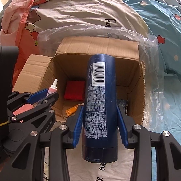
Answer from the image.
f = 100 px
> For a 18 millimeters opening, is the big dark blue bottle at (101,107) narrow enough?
no
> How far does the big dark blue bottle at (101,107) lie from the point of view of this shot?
98 millimeters
